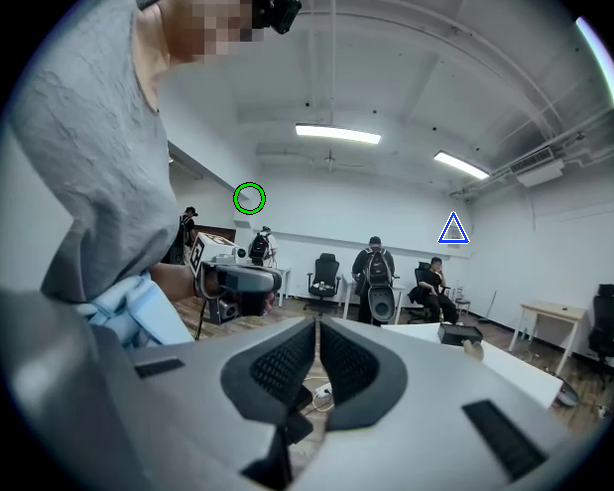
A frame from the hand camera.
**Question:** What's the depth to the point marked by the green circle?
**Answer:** 3.11 metres

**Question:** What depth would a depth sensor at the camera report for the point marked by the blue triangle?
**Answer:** 2.82 metres

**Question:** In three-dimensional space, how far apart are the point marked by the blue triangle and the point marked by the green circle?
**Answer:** 5.00 metres

